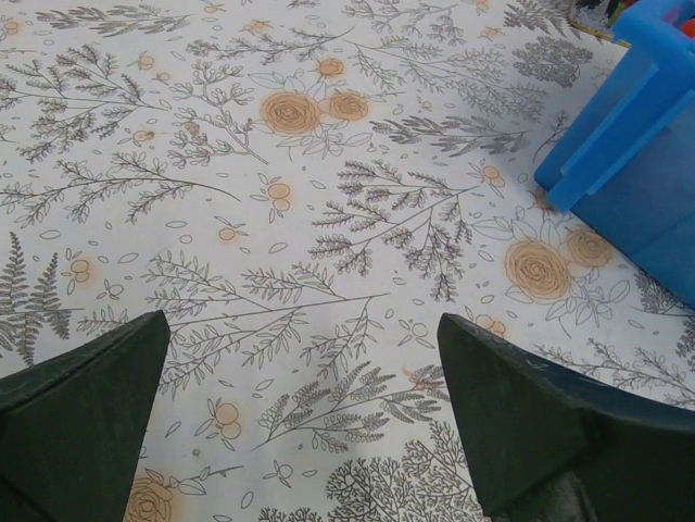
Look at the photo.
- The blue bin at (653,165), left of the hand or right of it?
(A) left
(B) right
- B
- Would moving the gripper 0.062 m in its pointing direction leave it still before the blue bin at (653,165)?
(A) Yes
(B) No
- A
